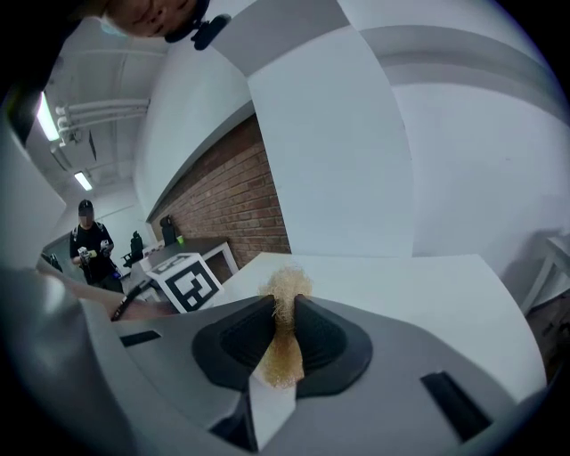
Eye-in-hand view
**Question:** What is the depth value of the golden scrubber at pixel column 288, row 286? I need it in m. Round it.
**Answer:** 0.10 m

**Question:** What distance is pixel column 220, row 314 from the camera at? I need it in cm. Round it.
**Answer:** 7 cm

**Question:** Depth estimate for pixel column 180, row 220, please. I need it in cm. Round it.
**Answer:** 154 cm

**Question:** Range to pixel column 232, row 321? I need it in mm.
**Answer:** 62 mm

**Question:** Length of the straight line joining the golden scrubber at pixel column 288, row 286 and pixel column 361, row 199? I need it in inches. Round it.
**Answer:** 13 in

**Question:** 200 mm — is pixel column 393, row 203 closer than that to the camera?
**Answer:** No

